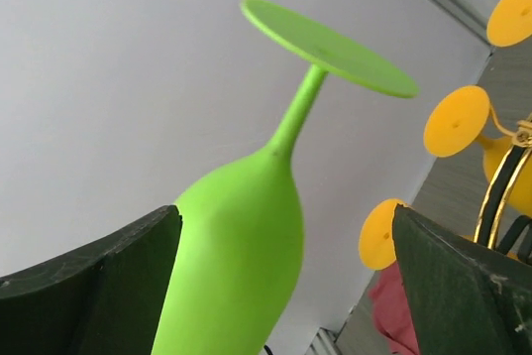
Q: Estimate how far from the lens the stem seen at (281, 143) is. Measure in inches. Format: JSON
A: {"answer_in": 7}
